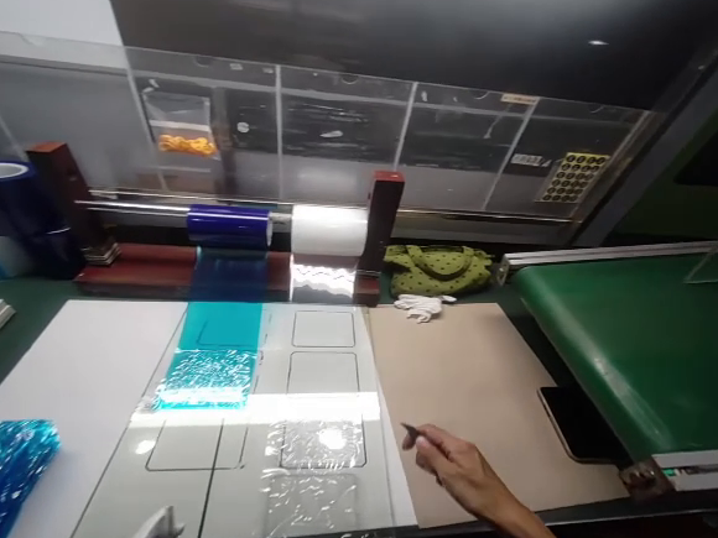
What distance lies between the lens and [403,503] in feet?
1.51

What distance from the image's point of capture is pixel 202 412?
54.3 cm

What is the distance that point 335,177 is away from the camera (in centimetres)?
86.0

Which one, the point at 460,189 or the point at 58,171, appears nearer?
the point at 58,171

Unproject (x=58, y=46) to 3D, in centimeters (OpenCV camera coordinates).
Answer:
(-42.4, -41.6, 58.4)

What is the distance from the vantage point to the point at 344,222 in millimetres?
687

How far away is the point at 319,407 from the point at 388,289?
0.37 metres

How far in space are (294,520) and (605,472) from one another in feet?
1.48

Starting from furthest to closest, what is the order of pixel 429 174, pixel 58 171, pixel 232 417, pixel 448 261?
pixel 448 261
pixel 429 174
pixel 58 171
pixel 232 417

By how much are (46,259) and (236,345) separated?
466mm

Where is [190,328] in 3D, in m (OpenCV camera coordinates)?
(-0.290, 0.139, 0.667)

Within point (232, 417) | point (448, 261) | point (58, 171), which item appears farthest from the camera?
point (448, 261)

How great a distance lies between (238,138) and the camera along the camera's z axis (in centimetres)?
70.0

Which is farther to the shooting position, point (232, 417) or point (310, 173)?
point (310, 173)

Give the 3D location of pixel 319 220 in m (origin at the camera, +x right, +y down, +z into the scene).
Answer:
(-0.066, -0.112, 0.680)

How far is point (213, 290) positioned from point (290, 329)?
0.17 metres

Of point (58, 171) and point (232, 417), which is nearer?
point (232, 417)

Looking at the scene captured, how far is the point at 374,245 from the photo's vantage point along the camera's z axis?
0.72 m

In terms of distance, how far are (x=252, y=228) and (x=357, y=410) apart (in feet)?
1.44

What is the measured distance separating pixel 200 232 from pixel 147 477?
0.47m

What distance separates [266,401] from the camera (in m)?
0.57

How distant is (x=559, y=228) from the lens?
2.887ft

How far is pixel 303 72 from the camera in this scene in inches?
24.79
